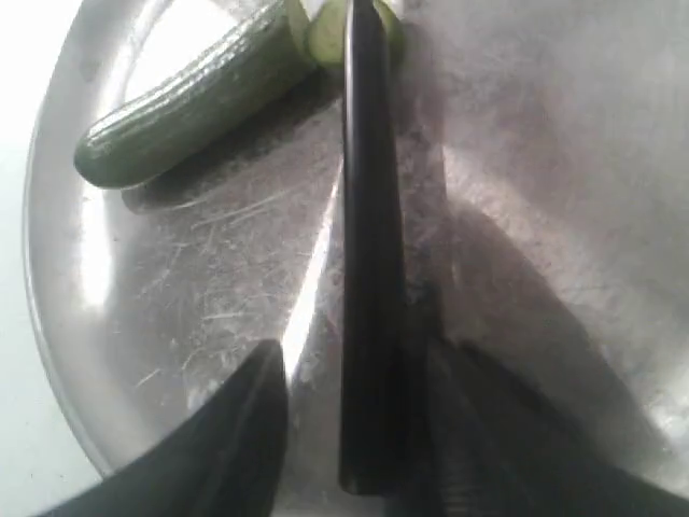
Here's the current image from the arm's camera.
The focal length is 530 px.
What's the camera depth reading for the knife at pixel x=366, y=269 in inches? Answer in JSON. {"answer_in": 4}
What's the camera depth reading for the surface at x=403, y=85 in inches? Answer in JSON. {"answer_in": 6}
What's the camera depth reading for the surface at x=181, y=24 in inches? Answer in JSON. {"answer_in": 8}
